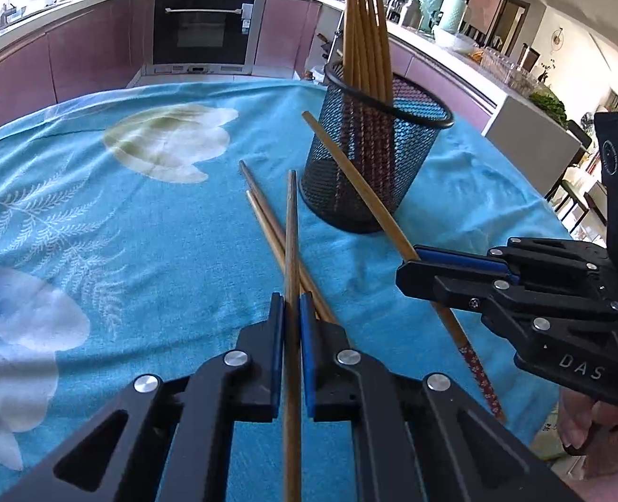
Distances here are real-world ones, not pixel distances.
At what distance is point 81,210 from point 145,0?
7.391ft

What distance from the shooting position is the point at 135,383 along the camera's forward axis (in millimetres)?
64

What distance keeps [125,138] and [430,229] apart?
279mm

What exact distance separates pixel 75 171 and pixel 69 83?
1086mm

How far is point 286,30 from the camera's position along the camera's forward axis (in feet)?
5.79

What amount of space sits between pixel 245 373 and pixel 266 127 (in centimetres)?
24.3

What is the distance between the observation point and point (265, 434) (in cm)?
11.7

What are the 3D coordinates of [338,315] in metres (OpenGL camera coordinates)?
(0.017, -0.037, -0.166)

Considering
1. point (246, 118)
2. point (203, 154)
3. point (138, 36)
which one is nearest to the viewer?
point (203, 154)

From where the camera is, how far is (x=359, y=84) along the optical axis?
0.574 feet

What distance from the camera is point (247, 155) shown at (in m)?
0.23

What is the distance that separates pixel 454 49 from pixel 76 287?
1.18m

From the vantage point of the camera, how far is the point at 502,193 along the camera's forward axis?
0.32 meters

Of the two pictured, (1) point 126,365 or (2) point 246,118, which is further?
(2) point 246,118

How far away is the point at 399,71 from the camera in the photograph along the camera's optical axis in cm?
87.2

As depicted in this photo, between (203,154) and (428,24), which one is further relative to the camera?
(428,24)

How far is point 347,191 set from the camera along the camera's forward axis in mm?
188

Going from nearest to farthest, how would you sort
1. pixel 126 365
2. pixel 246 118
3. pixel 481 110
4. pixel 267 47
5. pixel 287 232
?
pixel 126 365 < pixel 287 232 < pixel 246 118 < pixel 481 110 < pixel 267 47

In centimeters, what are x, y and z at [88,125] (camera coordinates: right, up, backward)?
(-21.6, 12.0, -20.5)

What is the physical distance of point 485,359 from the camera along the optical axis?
0.547ft

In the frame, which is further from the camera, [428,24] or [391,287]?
[428,24]

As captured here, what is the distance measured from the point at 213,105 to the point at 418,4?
1261 mm

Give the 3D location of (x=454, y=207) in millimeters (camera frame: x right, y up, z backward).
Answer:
(145, 40, -262)
